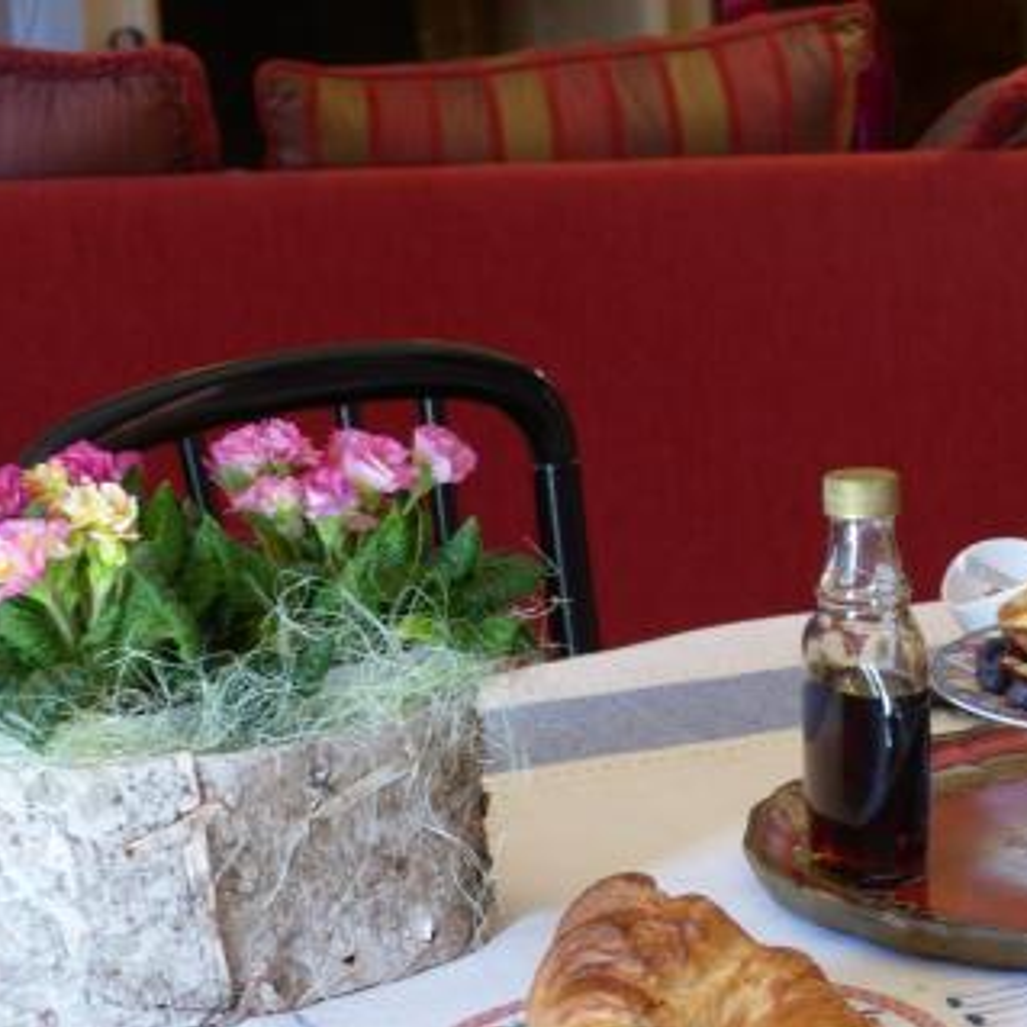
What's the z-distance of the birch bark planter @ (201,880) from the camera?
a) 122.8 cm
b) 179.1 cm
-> b)
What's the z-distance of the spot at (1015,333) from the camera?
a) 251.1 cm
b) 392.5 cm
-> b)
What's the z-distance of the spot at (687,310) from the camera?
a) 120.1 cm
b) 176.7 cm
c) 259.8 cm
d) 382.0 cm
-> d)
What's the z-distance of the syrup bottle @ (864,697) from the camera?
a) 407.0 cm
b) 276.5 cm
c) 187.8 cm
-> c)
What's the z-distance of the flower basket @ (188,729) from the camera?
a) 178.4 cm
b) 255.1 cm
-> a)
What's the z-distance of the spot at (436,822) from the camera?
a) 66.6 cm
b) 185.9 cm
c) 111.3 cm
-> b)
